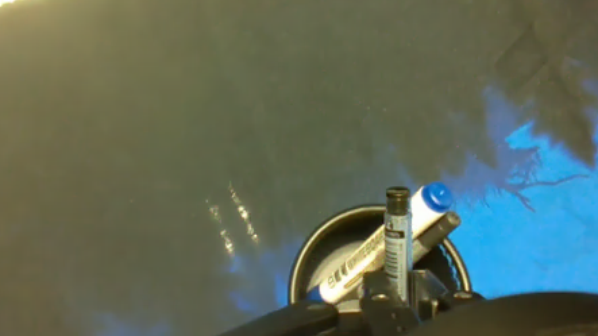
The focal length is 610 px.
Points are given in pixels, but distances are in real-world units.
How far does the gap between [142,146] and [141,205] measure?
4.0cm

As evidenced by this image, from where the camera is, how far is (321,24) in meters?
0.43

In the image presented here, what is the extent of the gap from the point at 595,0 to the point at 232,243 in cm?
31.6

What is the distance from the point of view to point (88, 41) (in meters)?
0.42

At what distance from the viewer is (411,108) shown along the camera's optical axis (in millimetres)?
423

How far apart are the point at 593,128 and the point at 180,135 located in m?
0.28

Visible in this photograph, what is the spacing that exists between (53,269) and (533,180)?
0.32m

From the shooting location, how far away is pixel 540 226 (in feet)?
1.34

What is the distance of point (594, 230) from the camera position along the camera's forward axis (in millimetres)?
411

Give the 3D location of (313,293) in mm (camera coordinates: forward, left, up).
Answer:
(362, -9, -74)

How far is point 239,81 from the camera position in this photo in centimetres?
42.2

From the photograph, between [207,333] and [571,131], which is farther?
[571,131]

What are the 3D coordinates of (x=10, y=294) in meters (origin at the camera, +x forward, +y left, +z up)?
(0.388, 0.181, -0.079)

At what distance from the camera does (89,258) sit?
1.293ft

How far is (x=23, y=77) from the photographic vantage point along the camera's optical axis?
1.365ft

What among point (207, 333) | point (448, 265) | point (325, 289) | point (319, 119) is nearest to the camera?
point (448, 265)

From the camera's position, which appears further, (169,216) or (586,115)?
(586,115)

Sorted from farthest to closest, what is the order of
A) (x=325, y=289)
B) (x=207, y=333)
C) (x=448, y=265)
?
(x=207, y=333)
(x=325, y=289)
(x=448, y=265)

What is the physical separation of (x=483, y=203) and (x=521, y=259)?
4.3 cm

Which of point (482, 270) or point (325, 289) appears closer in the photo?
point (325, 289)

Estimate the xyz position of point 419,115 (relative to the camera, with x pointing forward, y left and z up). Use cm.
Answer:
(42.2, -8.3, 3.7)

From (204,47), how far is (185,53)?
0.54 inches

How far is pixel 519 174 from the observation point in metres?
0.42
